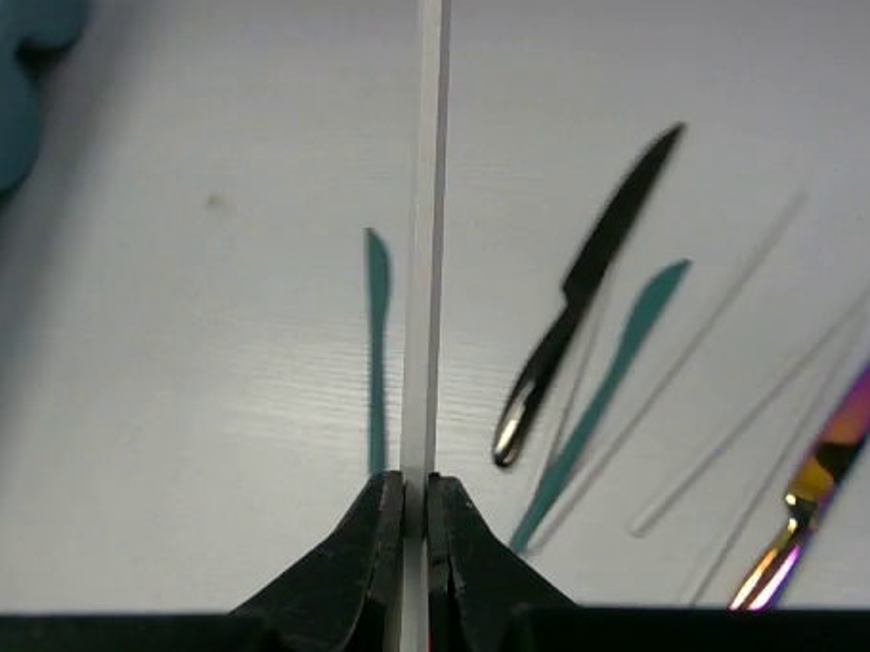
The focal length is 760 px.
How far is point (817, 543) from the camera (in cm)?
33.5
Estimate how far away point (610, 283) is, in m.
0.40
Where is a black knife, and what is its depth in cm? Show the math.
Location: (609, 234)
Opposite edges: (494, 460), (658, 138)
Size in pixels = sqrt((658 - 494)^2 + (460 - 138)^2) = 361 px
Actual size ≈ 20.0 cm
Distance from the camera = focal length * actual size / size in pixels = 760 * 20.0 / 361 = 42.1 cm
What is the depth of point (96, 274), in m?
0.49
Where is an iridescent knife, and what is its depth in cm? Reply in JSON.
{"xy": [851, 425], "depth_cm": 34.3}
